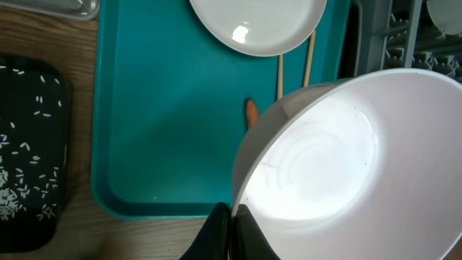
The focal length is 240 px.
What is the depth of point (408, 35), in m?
0.251
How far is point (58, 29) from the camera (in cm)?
24.2
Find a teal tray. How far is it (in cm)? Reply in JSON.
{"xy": [175, 82], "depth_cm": 28.1}
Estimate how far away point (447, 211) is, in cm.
11.3
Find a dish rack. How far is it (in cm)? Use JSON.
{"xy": [401, 42], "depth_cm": 26.7}
